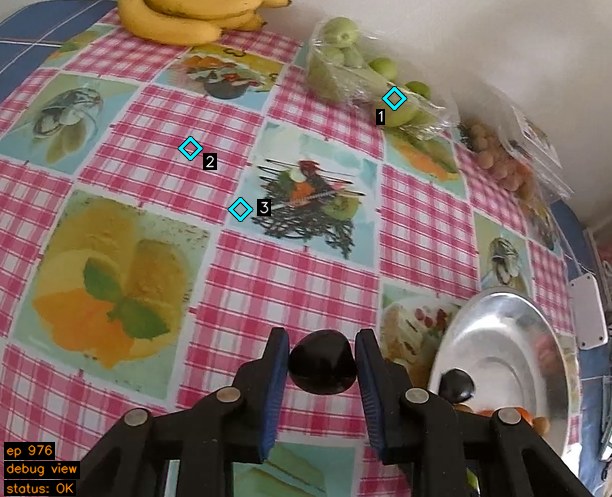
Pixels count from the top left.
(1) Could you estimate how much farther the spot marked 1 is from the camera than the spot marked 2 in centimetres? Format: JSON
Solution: {"value_cm": 5.2}
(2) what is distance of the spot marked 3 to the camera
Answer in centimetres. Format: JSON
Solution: {"value_cm": 21.9}
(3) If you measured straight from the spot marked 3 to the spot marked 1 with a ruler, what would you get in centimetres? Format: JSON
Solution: {"value_cm": 19.4}
